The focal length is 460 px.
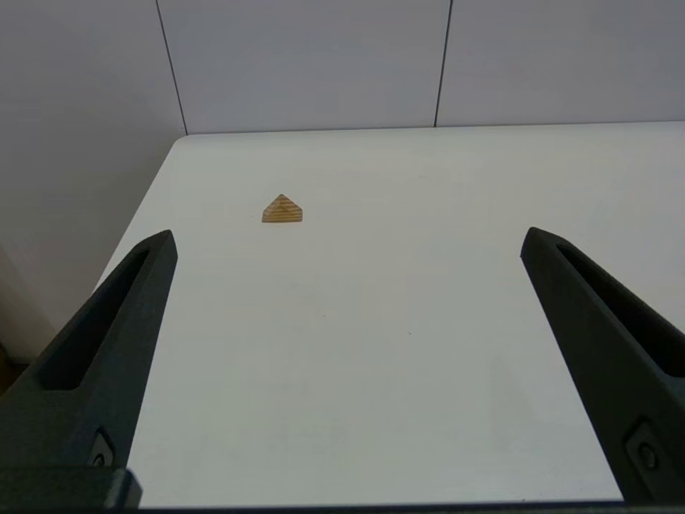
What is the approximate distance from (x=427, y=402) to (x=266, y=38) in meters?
0.534

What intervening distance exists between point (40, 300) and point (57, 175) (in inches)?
14.15

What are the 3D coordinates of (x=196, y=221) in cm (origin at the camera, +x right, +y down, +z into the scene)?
(-17.5, -4.2, 54.5)

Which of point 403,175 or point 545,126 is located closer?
point 403,175

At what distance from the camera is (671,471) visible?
0.072m

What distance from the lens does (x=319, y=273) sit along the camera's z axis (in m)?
0.476

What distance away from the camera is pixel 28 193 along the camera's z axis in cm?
79.6

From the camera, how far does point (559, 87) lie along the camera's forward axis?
0.709 meters

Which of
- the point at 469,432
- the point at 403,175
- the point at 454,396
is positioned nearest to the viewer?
the point at 469,432

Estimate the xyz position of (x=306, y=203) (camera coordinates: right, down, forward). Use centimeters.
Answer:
(-4.6, -6.7, 57.5)

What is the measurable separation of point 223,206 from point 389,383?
1.037 feet

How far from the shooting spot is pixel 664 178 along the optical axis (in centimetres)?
62.3

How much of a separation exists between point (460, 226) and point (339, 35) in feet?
1.071

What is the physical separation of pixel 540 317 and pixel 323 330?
20.1 centimetres

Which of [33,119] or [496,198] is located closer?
[496,198]

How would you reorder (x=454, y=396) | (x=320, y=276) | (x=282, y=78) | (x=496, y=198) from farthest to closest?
(x=282, y=78) → (x=496, y=198) → (x=320, y=276) → (x=454, y=396)

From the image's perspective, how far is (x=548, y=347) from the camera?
0.406 m

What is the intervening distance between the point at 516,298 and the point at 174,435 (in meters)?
0.328

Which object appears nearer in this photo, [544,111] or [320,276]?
[320,276]

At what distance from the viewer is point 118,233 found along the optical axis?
86.2cm

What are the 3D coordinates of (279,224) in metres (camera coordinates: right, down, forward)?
(-0.075, -0.038, 0.540)

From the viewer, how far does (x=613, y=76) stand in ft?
2.304

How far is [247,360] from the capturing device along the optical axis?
15.41 inches
